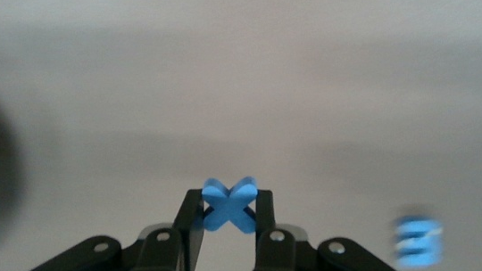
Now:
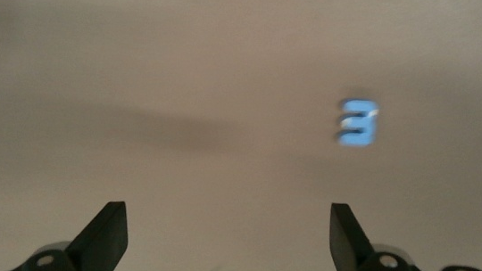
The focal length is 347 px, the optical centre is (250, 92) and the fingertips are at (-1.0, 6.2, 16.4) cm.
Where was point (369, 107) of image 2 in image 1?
[430, 226]
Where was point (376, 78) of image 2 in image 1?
[434, 194]
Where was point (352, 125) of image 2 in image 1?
[412, 246]
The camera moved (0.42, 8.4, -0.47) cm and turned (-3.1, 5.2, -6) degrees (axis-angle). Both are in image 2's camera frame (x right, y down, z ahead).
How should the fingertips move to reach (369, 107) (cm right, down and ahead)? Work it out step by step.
Match in image 1: (430, 226)
Lens distortion: small
With the camera's turn undone = (430, 226) rotated by (3.1, -5.2, 6) degrees = (376, 215)
Parallax in y = 215 − 107 = 108 px
Pixels from centre = 215 − 92 = 123 px
Depth = (focal length × move down − pixels from centre × move ahead) / parallax = (347 × 8.4 − 123 × (-0.47)) / 108 = (2914.8 − (-57.81)) / 108 = 2972.61 / 108 = 27.5 cm
Right of the camera = (x − centre x) × depth / focal length = (369 − 250) × 27.5 / 347 = 9.4 cm
Down from the camera = (y − centre y) × depth / focal length = (107 − 92) × 27.5 / 347 = 1.2 cm
Offset = (right, down, depth) − fingertips = (9.4, 1.2, 27.5) − (-1.0, 6.2, 16.4) = (10.4, -5.0, 11.1) cm
Between the fingers? no
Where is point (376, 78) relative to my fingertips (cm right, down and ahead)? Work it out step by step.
Match in image 1: (434, 194)
Lens distortion: small
With the camera's turn undone = (434, 194) rotated by (3.1, -5.2, 6) degrees = (383, 186)
Parallax in y = 186 − 78 = 108 px
Pixels from centre = 186 − 92 = 94 px
Depth = (focal length × move down − pixels from centre × move ahead) / parallax = (347 × 8.4 − 94 × (-0.47)) / 108 = (2914.8 − (-44.18)) / 108 = 2958.98 / 108 = 27.4 cm
Right of the camera = (x − centre x) × depth / focal length = (376 − 250) × 27.4 / 347 = 9.9 cm
Down from the camera = (y − centre y) × depth / focal length = (78 − 92) × 27.4 / 347 = -1.1 cm
Offset = (right, down, depth) − fingertips = (9.9, -1.1, 27.4) − (-1.0, 6.2, 16.4) = (10.9, -7.3, 11.0) cm
Between the fingers? no
